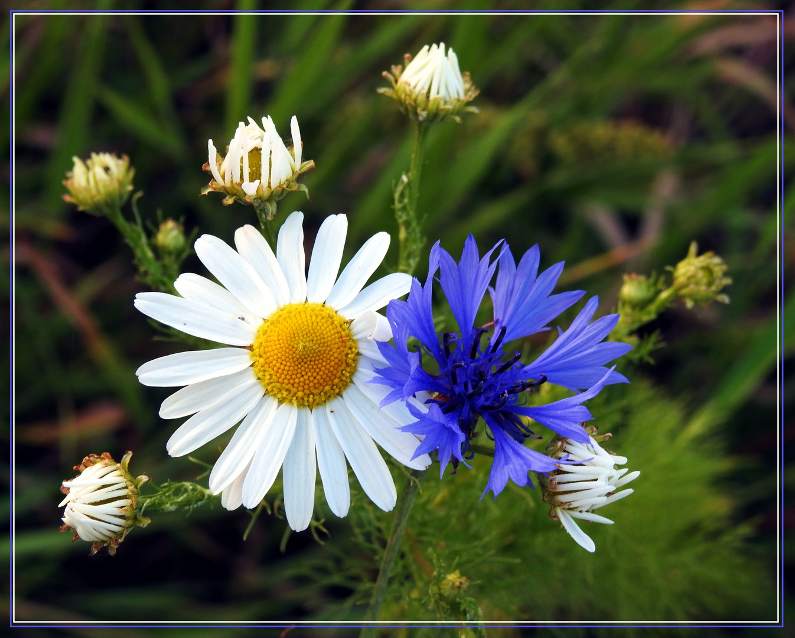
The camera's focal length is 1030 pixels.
the blue cornflower seen at (489,364) width, estimated - 3.2 cm
the white daisy flower seen at (285,367) width, estimated - 3.9 cm
the yellow pollen disc seen at (305,354) width, estimated - 1.4 cm
the yellow pollen disc seen at (305,354) range from camera - 13.0 cm
